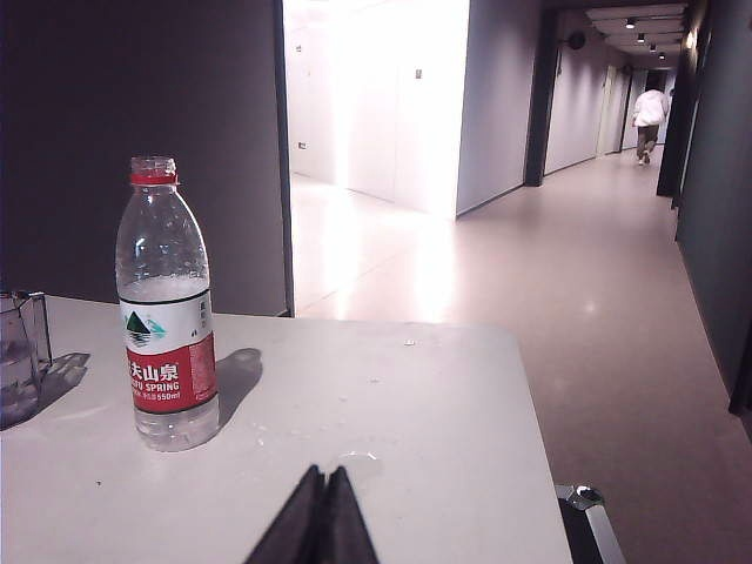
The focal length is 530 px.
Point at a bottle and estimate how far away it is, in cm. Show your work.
Location: (160, 253)
Edge pixels: (150, 156), (180, 450)
Apparent span = √((180 − 150)² + (450 − 156)²) = 296 px
Actual span ≈ 23.0 cm
Depth = focal length × actual span / apparent span = 530 × 23.0 / 296 = 41.2 cm
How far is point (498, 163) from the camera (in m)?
6.649
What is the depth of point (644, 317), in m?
3.041
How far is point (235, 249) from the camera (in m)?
2.307
